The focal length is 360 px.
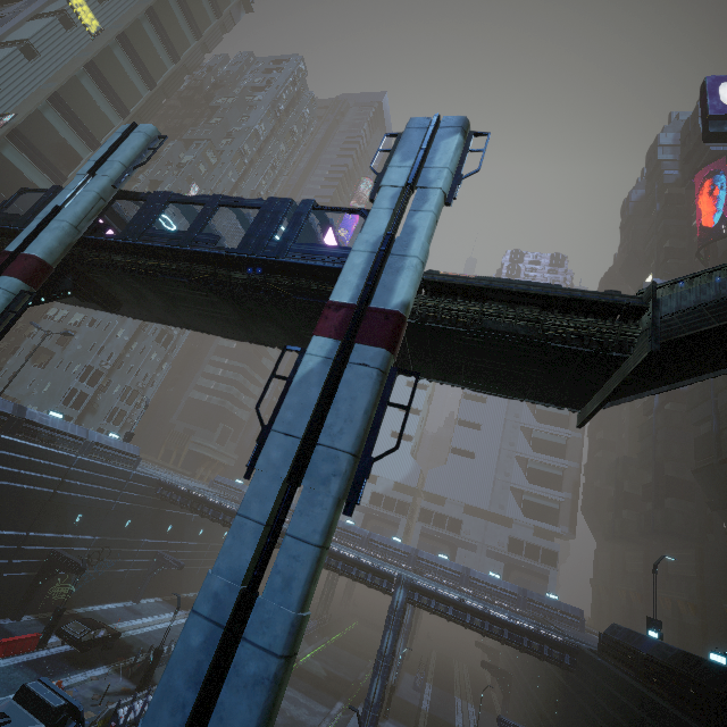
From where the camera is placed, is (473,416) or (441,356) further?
(473,416)

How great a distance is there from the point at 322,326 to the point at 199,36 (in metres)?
64.7

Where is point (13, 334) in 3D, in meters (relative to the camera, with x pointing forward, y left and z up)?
(47.53, 45.82, 3.79)

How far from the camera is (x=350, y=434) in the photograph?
7.73 m

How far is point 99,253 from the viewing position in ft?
49.2

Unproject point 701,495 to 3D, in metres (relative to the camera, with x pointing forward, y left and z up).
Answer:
(40.50, -37.65, -14.74)

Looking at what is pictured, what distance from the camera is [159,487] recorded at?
3738cm

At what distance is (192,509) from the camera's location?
36.0 meters

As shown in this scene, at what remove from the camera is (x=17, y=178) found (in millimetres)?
35812

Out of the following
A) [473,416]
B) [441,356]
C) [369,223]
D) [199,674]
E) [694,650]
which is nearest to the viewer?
[199,674]

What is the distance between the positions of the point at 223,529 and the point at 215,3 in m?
74.5

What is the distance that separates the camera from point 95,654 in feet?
87.5

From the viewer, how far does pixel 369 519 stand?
69625 millimetres

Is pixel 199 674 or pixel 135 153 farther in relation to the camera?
pixel 135 153

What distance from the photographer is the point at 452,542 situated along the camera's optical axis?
65.1 m

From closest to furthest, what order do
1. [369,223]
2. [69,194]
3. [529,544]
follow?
1. [369,223]
2. [69,194]
3. [529,544]

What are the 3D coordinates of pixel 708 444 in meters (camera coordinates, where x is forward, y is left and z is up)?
(35.94, -34.08, -8.03)

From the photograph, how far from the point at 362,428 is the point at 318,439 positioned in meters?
0.98

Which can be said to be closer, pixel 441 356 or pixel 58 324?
pixel 441 356

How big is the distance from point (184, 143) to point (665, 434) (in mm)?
83375

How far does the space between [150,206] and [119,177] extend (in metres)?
1.71

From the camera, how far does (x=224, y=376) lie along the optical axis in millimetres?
72250

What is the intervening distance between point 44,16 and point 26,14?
142 inches
